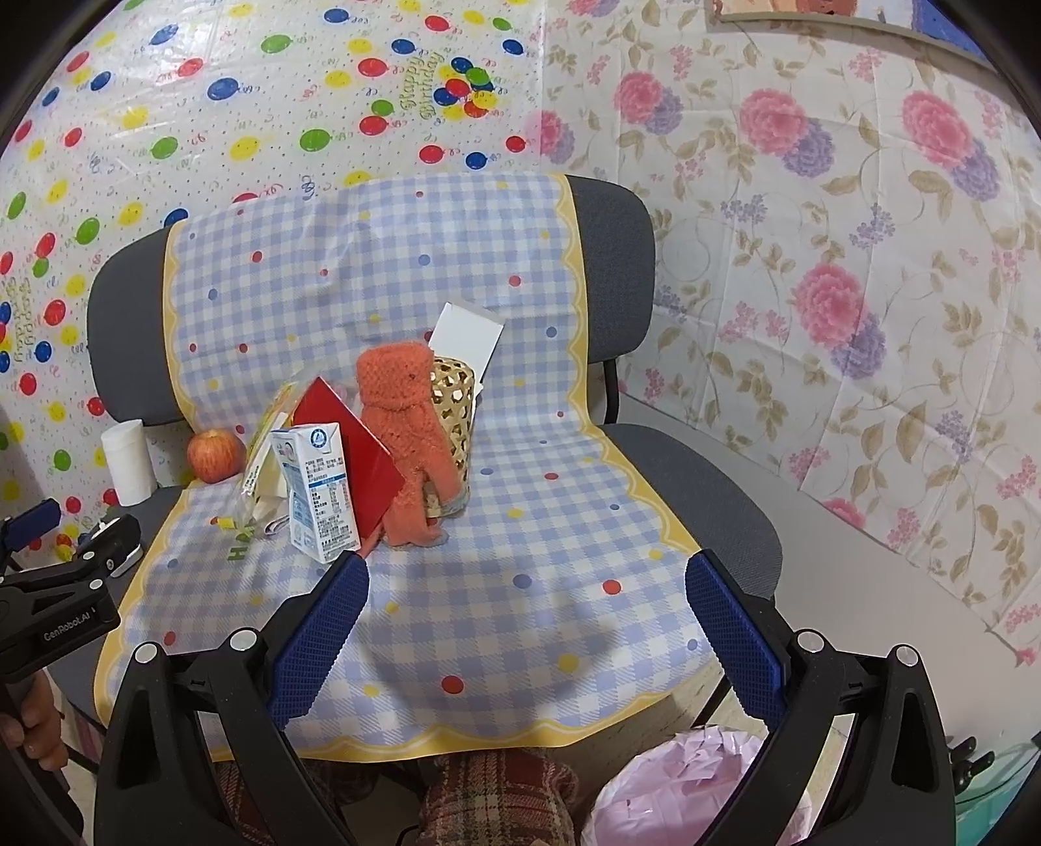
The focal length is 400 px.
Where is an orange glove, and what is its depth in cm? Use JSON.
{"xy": [407, 430], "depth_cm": 29.0}
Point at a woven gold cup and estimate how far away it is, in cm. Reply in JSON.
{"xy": [453, 404], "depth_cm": 33.7}
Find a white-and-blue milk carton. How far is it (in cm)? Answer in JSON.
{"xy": [317, 495], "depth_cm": 26.1}
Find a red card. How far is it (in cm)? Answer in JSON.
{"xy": [352, 443], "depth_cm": 29.3}
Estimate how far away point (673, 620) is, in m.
0.264
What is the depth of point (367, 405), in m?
0.302
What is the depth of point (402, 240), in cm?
42.4
